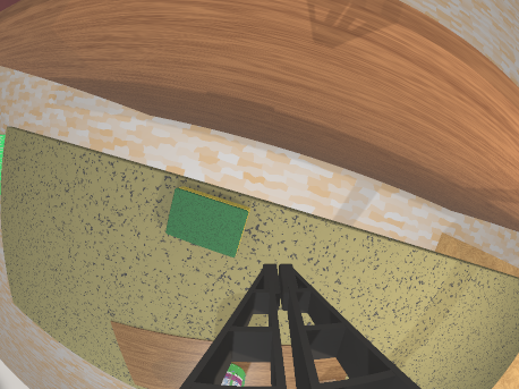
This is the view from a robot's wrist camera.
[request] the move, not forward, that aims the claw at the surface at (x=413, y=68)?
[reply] 10.0 centimetres to the right, then 11.9 centimetres up
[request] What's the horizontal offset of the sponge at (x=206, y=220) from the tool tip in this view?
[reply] 8.1 centimetres to the left
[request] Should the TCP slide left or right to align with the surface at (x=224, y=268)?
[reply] Left
